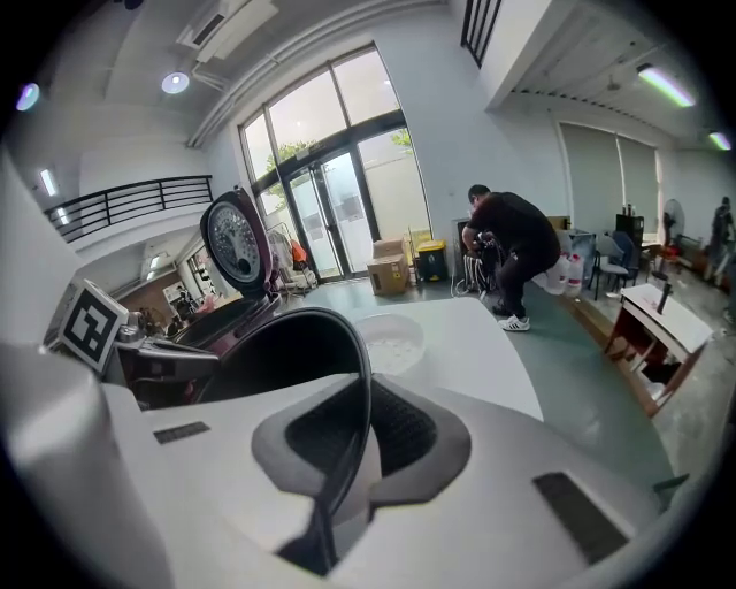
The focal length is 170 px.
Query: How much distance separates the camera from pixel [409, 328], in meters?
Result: 0.41
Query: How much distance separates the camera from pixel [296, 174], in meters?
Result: 2.89
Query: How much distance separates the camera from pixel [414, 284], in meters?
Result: 2.52
